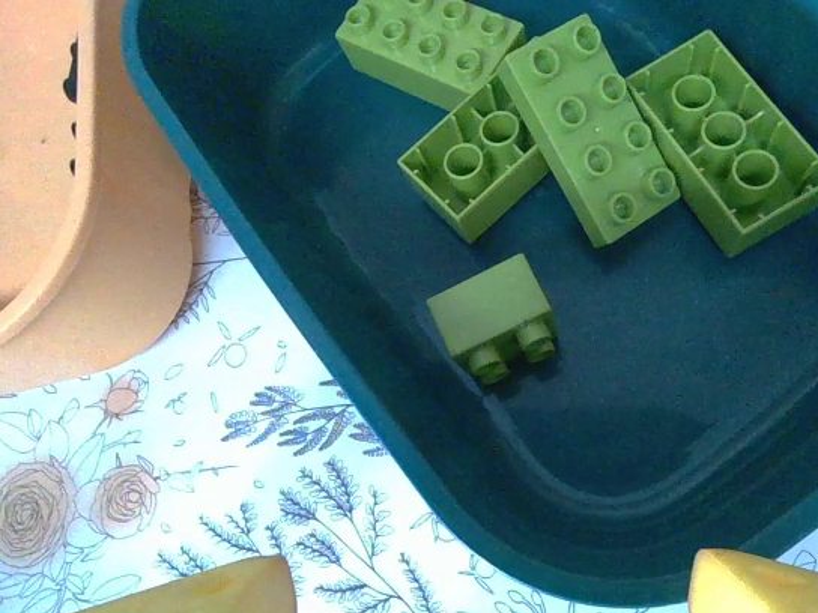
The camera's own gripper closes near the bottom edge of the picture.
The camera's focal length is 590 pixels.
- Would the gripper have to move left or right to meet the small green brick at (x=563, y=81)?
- Looks like right.
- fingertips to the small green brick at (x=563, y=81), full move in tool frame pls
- In the gripper frame, the offset from the fingertips to the small green brick at (x=563, y=81) is 0.023 m to the right, 0.073 m up and 0.125 m forward.
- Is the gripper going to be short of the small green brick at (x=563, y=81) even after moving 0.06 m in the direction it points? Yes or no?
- Yes
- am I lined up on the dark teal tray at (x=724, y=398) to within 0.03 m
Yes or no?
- No
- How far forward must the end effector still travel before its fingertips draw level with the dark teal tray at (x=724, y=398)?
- The dark teal tray at (x=724, y=398) is 0.088 m ahead.
